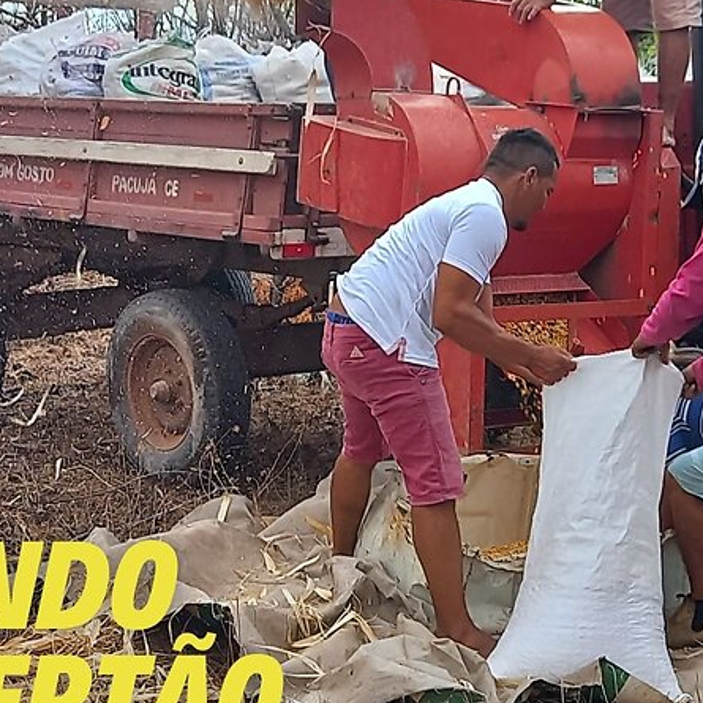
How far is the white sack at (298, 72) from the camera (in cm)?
615.6
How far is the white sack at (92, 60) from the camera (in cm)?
682.0
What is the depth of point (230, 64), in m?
6.297
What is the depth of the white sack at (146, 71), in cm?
644.5
